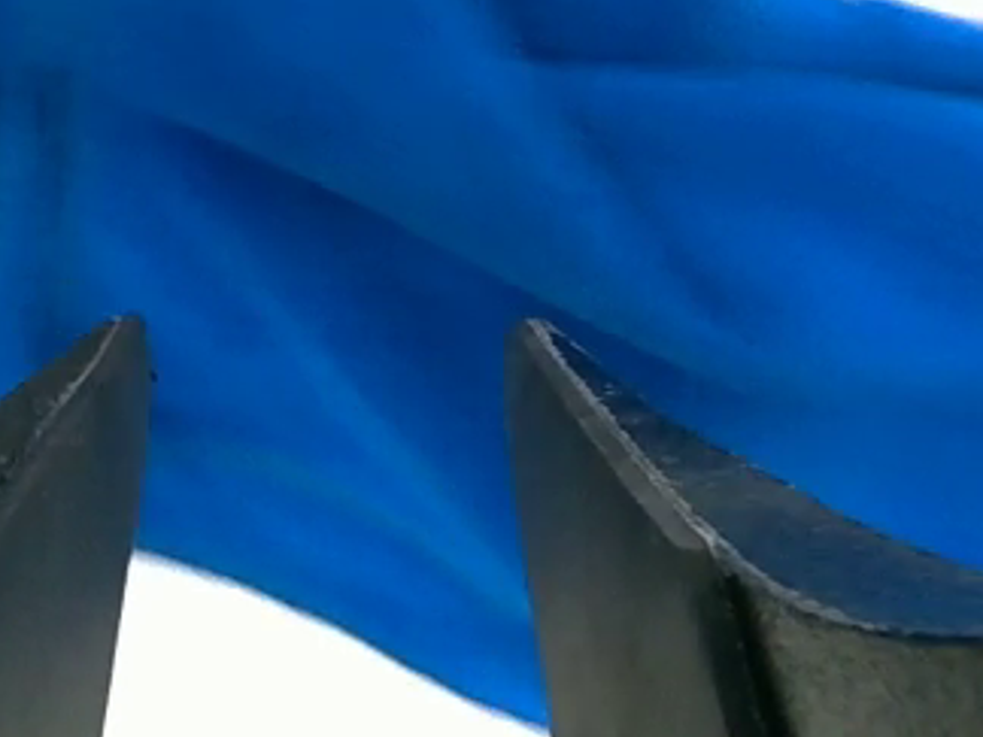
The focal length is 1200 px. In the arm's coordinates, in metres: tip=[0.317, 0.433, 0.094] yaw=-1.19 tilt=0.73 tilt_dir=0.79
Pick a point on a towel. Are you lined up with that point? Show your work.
Towel: pixel (553, 219)
Spot straight below the gripper: (438, 246)
Gap right in the image ~ 0.019 m
Gap up in the image ~ 0.007 m
Image right, in the arm's axes = (cos(yaw), sin(yaw)) = (cos(-1.19), sin(-1.19)) = (0.372, -0.928)
Image up, in the arm's axes = (-sin(yaw), cos(yaw)) = (0.928, 0.372)
Move = gap right * image right + gap up * image up = 0.019 * (0.372, -0.928) + 0.007 * (0.928, 0.372) = (0.014, -0.015) m
New position = tip + move = (0.317, 0.433) + (0.014, -0.015) = (0.331, 0.418) m
Length of the move = sqrt(0.014**2 + (-0.015)**2) = 0.021 m
Lined up (within 0.02 m)? 0.021 >= 0.02, so no
